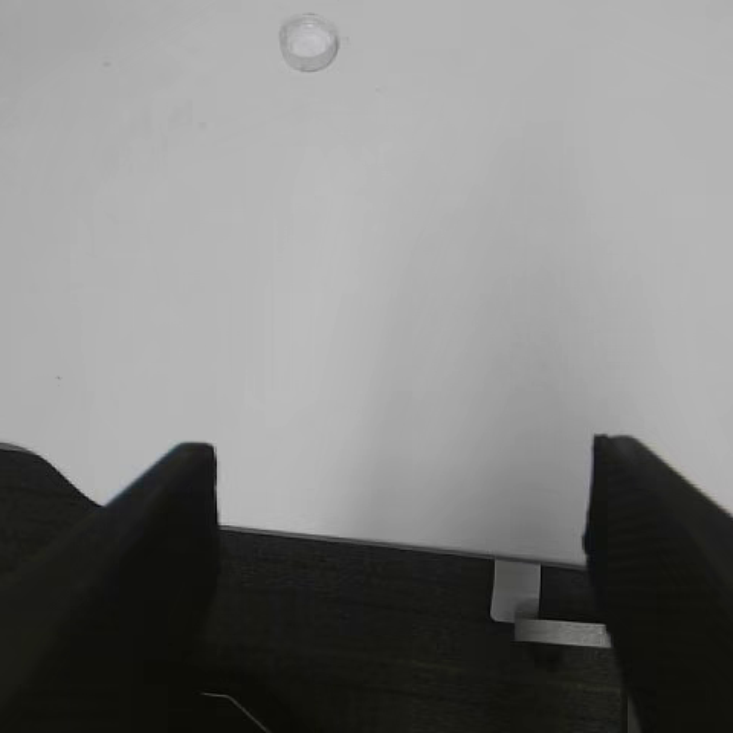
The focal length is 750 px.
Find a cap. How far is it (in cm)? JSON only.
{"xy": [309, 40], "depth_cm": 40.9}
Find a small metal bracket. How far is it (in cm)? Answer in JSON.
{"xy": [519, 597], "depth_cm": 94.7}
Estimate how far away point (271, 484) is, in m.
0.321
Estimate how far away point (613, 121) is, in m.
0.396
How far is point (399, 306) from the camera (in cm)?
35.4
